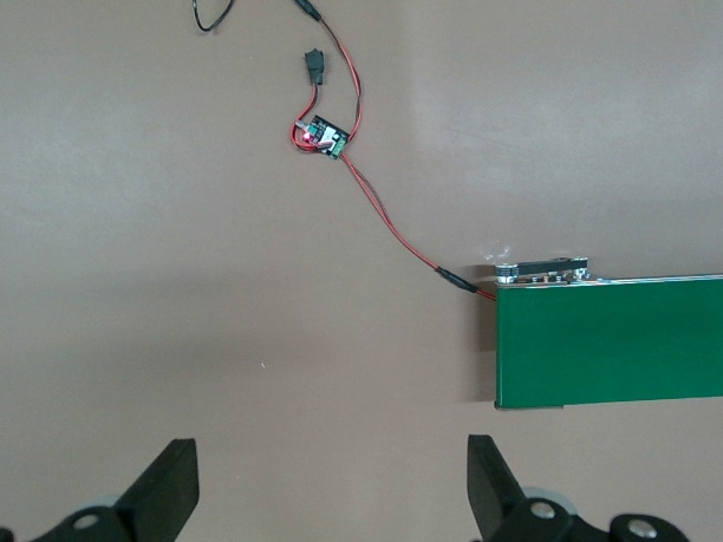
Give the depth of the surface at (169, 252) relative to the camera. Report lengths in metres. ~0.59 m
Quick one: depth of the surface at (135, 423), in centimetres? ~63 cm
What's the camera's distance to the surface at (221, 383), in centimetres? ~62 cm
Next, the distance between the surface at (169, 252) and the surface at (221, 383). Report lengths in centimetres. ~19 cm
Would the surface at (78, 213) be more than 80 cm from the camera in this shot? No
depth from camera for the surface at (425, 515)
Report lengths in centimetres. ~65 cm
